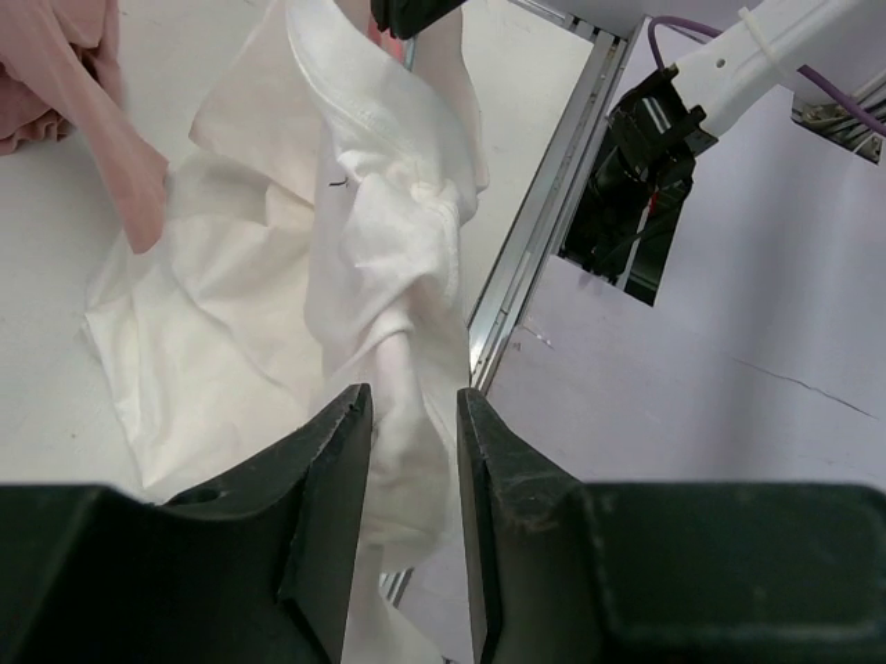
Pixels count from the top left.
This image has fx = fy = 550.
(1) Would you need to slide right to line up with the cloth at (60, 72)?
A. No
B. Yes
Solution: A
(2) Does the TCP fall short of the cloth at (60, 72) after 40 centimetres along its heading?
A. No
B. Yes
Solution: A
